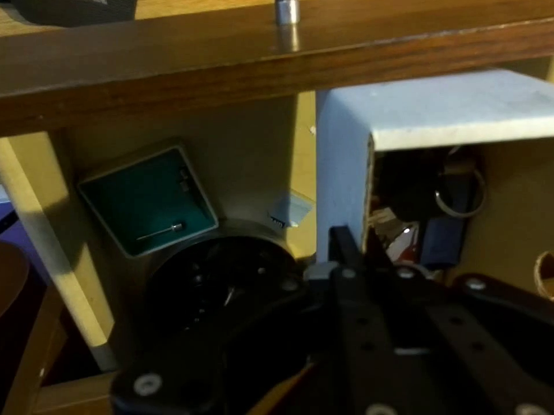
**Question:** From the camera's point of view, which is nearer: point (439, 259) or point (534, 206)?
**Answer:** point (534, 206)

**Question:** does point (81, 293) sit closer to the lens than point (336, 253) does
Return a boolean.
**Answer:** false

**Question:** Find the distance between point (194, 112) and the camera. [millimetres]
**Answer:** 278 millimeters

**Question:** Need to know how much deeper point (179, 226) is than point (528, 289). [millimetres]
**Answer:** 121 millimeters

**Question:** Point (528, 289) and point (534, 206): distance in millimetres?
**Answer:** 39 millimeters

